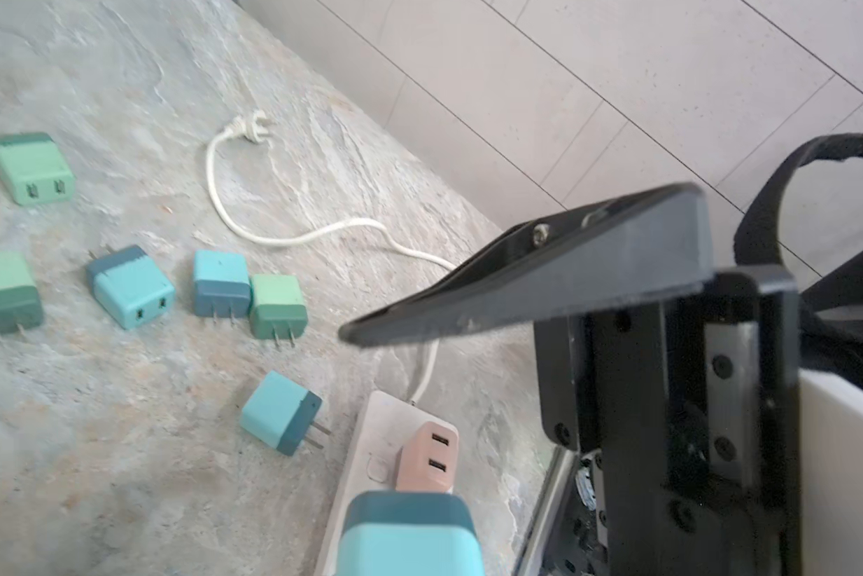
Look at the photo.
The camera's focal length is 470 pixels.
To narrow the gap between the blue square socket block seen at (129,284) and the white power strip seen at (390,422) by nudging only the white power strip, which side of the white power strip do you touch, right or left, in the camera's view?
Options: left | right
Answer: right
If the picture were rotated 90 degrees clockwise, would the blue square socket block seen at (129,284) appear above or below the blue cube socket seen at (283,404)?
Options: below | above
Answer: above
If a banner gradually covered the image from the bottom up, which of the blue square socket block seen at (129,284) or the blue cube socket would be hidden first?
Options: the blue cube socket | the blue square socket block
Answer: the blue cube socket
